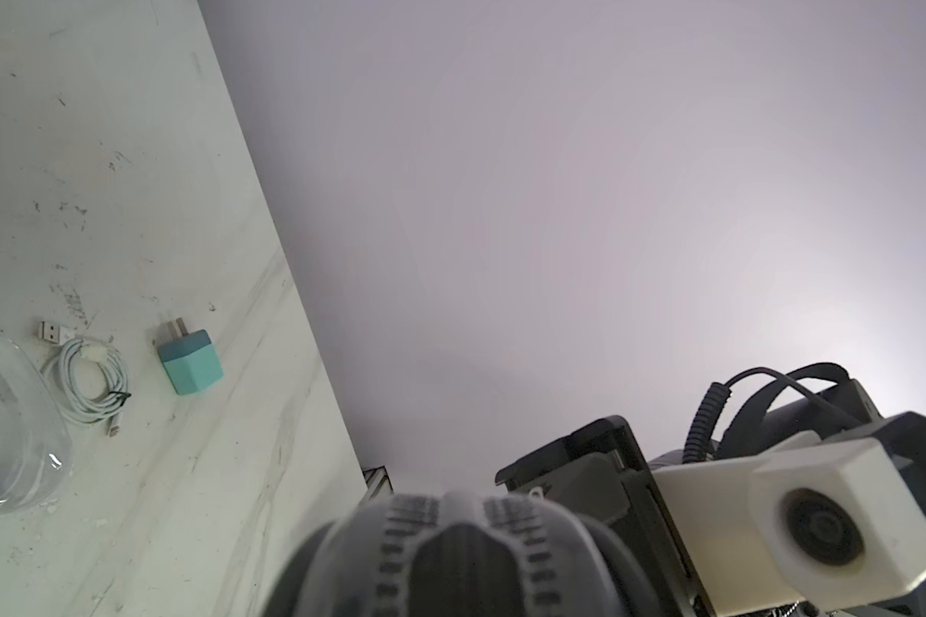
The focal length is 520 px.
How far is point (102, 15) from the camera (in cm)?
49.5
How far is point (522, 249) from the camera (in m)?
0.749
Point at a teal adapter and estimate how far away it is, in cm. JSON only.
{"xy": [191, 358], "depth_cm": 45.8}
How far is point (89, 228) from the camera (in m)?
0.419
